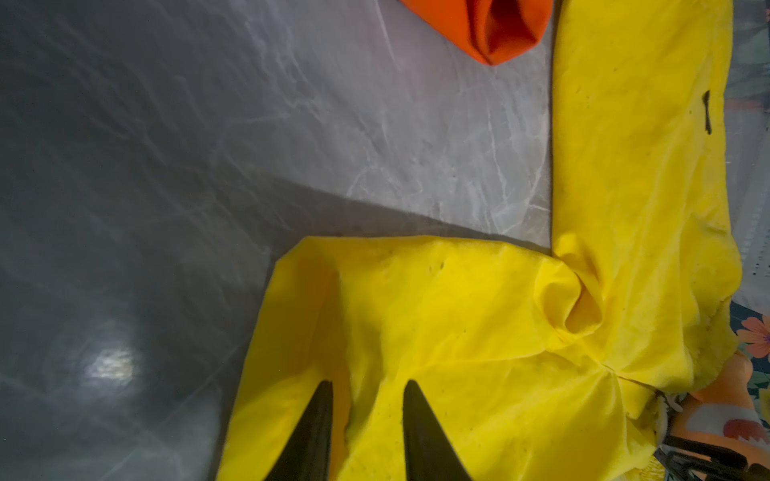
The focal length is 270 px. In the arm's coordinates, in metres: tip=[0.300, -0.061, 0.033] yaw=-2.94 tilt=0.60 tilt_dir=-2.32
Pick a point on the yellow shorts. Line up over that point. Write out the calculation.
Yellow shorts: pixel (458, 312)
Spot straight below the gripper: (367, 398)
Offset right in the picture ≈ 0.062 m
Offset up in the picture ≈ 0.013 m
Picture right, in the arm's axes = (cos(yaw), sin(yaw)) = (cos(-2.94), sin(-2.94)) = (-0.980, -0.200)
Picture up, in the arm's axes = (-sin(yaw), cos(yaw)) = (0.200, -0.980)
Move = offset right × picture right + offset up × picture up = 0.062 × (-0.980, -0.200) + 0.013 × (0.200, -0.980) = (-0.058, -0.025) m
Goal = tip + move = (0.300, -0.061) + (-0.058, -0.025) = (0.242, -0.086) m
Length of the move = √((-0.058)² + (-0.025)²) = 0.063 m
Lined up before moving (within 0.02 m)? 0.063 ≥ 0.02, so no
